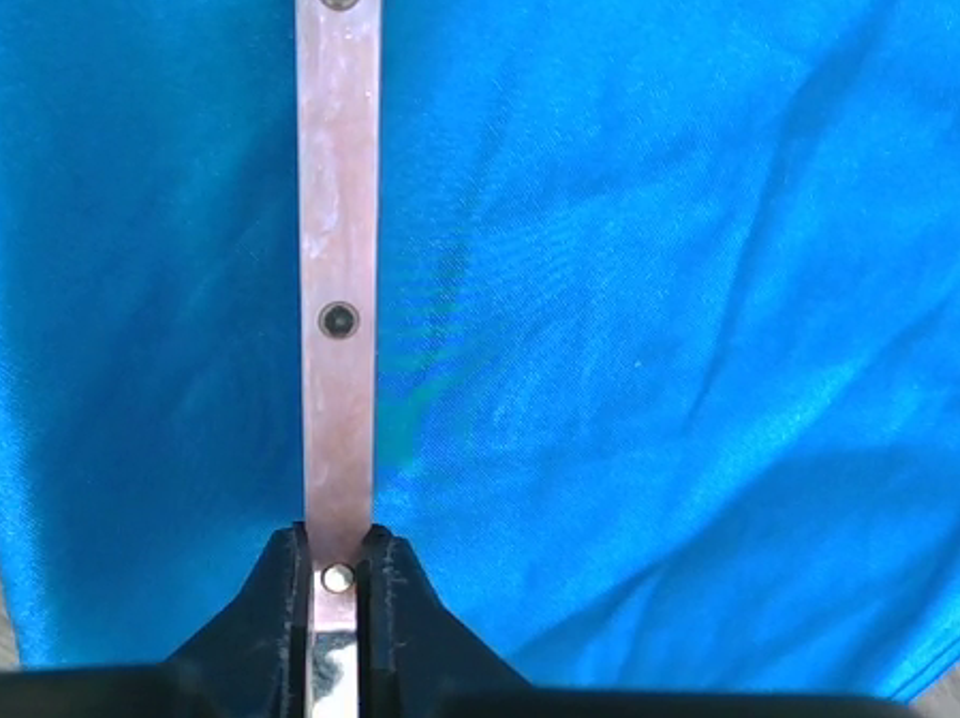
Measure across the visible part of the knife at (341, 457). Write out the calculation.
Actual span ~ 1.1 cm
Opposite edges: (304, 457), (373, 457)
Span in pixels = 373 - 304 = 69 px
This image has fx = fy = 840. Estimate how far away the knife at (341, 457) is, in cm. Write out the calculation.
Depth = focal length * actual span / span in pixels = 840 * 1.1 / 69 = 13.4 cm
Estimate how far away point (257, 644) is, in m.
0.092
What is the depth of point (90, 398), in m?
0.134
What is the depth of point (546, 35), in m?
0.135
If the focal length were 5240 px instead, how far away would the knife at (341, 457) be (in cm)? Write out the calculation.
Depth = focal length * actual span / span in pixels = 5240 * 1.1 / 69 = 83.5 cm
